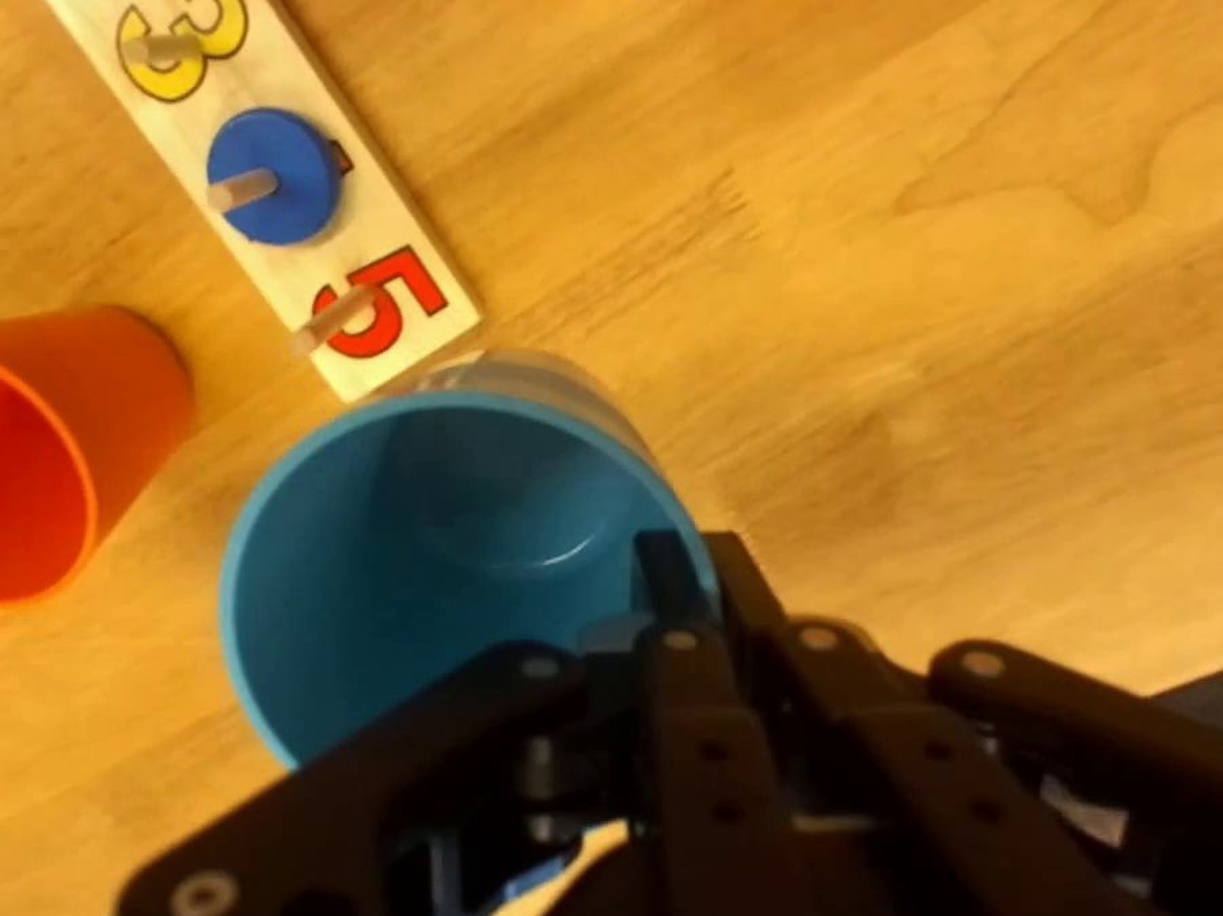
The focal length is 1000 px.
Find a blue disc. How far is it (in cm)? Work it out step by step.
Position in the image: (303, 178)
Edge pixels: (274, 107), (274, 246)
Size in pixels = 246 − 107 = 139 px
Real size ≈ 3.8 cm
Distance from the camera = focal length × real size / size in pixels = 1000 × 3.8 / 139 = 27.3 cm
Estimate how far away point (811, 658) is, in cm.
12.4
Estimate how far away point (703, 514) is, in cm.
32.8
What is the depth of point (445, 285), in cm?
29.7
